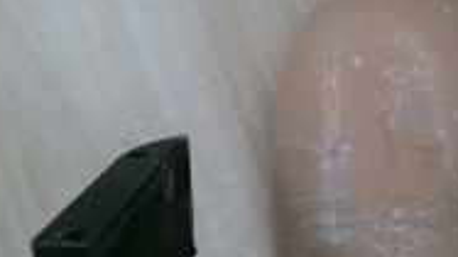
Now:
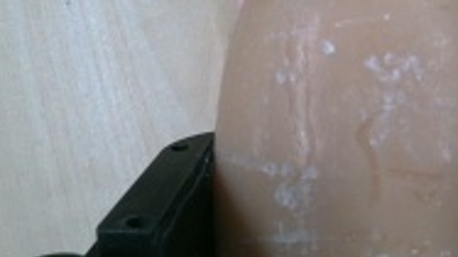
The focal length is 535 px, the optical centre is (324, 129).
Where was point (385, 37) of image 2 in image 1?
moved
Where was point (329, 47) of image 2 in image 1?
moved
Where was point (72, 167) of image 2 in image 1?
out of view
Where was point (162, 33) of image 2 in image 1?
out of view
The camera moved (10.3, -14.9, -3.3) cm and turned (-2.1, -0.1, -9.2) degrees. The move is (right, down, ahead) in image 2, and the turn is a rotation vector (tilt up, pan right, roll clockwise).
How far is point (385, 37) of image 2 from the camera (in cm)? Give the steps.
Match in image 1: it moved, so can't triangulate
Depth by eye ≈ 7.1 cm
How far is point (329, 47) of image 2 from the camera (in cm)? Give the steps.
Match in image 1: it moved, so can't triangulate
Depth by eye ≈ 7.2 cm
